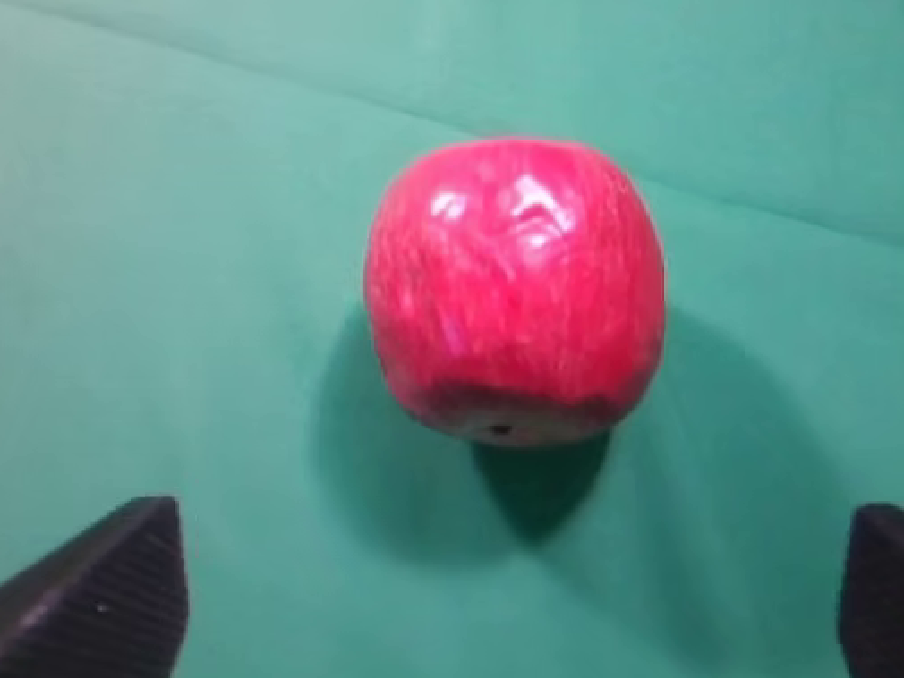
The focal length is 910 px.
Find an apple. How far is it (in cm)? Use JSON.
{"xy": [514, 283], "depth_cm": 19.7}
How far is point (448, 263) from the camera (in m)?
0.200
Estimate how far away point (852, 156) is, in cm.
29.0
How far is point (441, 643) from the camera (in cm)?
25.2
